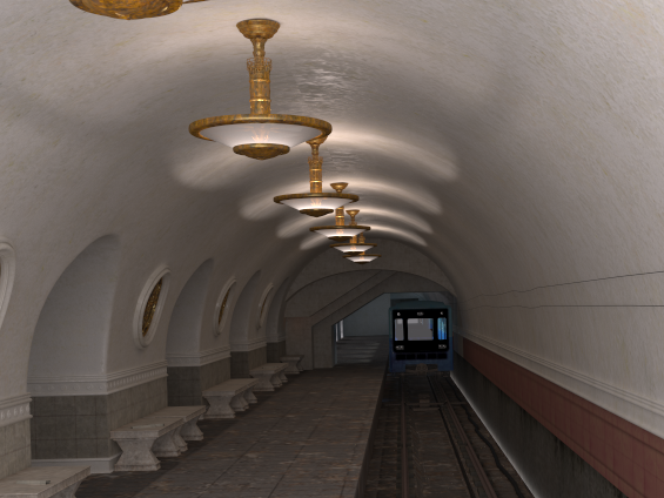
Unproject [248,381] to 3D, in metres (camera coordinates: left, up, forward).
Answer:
(1.71, -2.72, 21.46)

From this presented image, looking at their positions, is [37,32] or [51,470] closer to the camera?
[37,32]

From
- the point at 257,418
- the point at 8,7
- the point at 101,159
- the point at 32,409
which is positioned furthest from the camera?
the point at 257,418

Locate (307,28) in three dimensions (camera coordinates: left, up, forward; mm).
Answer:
(170, 1576, 7646)

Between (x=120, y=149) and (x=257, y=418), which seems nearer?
(x=120, y=149)

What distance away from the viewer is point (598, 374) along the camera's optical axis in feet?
32.4

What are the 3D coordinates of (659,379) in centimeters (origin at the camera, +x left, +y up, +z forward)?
(-240, -96, 745)

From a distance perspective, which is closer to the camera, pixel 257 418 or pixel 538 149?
pixel 538 149

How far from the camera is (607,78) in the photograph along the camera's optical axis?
5.46 metres

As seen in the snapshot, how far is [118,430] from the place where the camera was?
13209mm

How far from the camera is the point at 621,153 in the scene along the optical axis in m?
6.23

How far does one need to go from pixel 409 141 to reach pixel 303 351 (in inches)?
866

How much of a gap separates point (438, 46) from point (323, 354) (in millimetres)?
27216

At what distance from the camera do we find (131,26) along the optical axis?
23.3 ft

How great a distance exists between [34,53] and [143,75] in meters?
1.48

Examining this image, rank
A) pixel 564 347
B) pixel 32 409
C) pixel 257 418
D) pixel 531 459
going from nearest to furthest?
pixel 564 347 → pixel 32 409 → pixel 531 459 → pixel 257 418

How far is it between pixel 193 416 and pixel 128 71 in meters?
8.22

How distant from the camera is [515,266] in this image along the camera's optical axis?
1422 centimetres

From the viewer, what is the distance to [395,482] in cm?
1749

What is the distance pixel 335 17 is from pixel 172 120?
3.04 m

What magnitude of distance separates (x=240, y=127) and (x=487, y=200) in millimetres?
5777

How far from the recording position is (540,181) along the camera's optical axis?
8951mm

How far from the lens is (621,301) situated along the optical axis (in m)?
8.30
